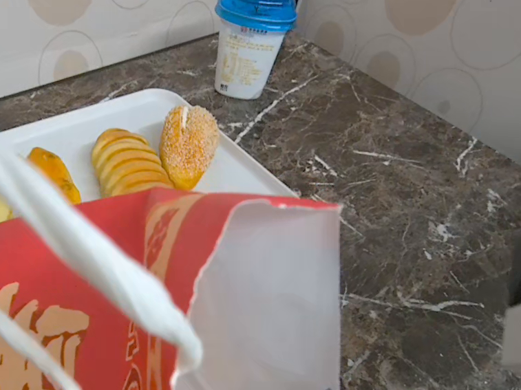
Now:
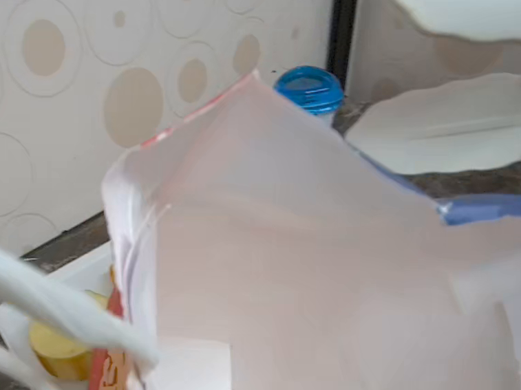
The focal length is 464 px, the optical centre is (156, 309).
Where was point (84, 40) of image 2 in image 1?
out of view
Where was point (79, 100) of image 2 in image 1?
out of view
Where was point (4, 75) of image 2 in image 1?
out of view
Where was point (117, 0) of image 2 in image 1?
out of view
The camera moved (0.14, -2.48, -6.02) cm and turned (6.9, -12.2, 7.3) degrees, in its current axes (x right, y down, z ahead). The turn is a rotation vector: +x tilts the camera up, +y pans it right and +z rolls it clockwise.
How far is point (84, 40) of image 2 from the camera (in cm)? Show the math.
Same point in image 1: out of view, so can't triangulate
Estimated depth ≈ 59.1 cm
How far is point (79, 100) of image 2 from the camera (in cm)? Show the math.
Same point in image 1: out of view, so can't triangulate
Estimated depth ≈ 62.3 cm
